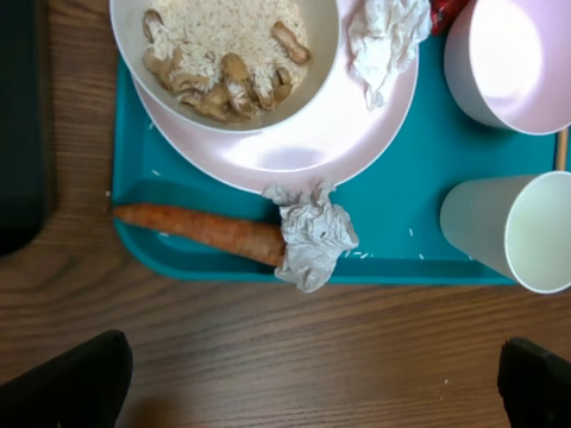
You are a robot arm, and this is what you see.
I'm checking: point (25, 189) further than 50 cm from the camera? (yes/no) No.
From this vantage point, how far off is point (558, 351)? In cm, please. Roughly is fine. I'd say 35 cm.
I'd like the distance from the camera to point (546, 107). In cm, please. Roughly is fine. 28 cm from the camera.
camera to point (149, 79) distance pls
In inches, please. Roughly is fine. 9 in or so.
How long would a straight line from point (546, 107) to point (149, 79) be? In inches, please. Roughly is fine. That's roughly 11 in.
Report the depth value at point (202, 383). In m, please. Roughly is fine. Estimated at 0.28 m.
